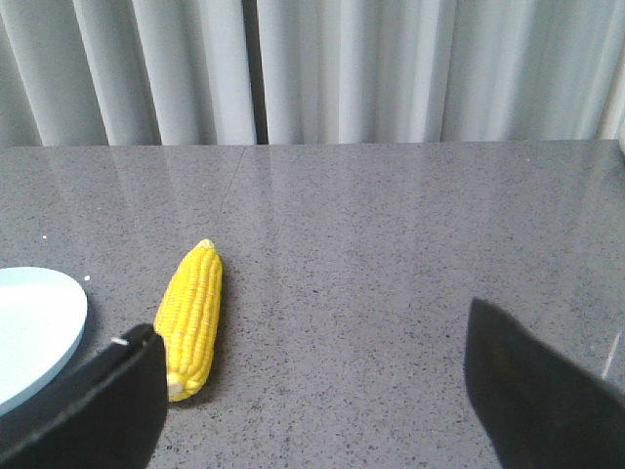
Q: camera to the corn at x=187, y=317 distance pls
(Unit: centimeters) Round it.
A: 37 cm
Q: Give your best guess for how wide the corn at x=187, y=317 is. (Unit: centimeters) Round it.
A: 5 cm
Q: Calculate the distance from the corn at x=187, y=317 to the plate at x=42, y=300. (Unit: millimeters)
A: 175 mm
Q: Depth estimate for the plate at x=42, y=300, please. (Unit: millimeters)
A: 452 mm
